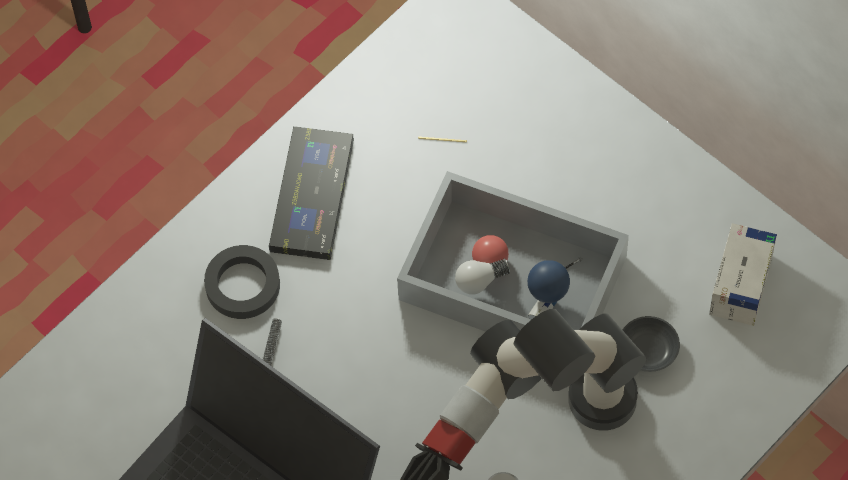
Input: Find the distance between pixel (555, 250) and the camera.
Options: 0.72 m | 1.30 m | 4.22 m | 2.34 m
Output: 4.22 m
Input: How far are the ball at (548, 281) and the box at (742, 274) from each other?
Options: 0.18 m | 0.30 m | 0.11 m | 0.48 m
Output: 0.30 m
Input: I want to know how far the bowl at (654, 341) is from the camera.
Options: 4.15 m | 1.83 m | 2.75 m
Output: 4.15 m
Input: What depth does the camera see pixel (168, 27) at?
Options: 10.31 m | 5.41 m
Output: 5.41 m
